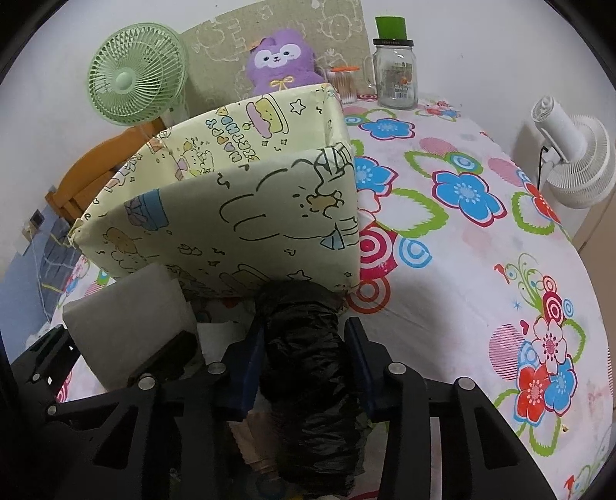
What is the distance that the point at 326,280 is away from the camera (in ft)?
0.44

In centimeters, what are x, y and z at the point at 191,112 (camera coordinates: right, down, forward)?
(-30.4, -39.9, 47.8)

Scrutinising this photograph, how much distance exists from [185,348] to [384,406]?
0.361ft

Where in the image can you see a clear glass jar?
(396, 73)

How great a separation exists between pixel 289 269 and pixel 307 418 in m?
0.08

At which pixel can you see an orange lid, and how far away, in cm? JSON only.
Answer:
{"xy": [346, 69], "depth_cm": 32.0}

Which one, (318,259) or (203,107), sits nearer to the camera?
(318,259)

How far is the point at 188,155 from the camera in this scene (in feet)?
0.70

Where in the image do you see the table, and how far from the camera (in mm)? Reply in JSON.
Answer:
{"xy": [481, 239], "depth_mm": 152}

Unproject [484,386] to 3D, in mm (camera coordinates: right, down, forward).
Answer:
(103, 71, 94)

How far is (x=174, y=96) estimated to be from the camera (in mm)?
296

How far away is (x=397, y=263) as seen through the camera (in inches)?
6.15

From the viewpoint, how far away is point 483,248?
146 millimetres

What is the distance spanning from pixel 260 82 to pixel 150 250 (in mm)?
396

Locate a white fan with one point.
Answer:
(573,158)

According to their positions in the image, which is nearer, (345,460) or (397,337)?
(345,460)

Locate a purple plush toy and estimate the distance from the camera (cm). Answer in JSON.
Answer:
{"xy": [281, 61], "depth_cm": 31.2}

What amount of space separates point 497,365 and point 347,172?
0.14 m

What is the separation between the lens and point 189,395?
0.06 meters

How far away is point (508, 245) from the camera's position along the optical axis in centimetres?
14.2

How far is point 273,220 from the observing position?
0.10 metres

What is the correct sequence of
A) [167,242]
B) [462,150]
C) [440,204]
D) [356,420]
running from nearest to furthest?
[356,420] < [167,242] < [440,204] < [462,150]
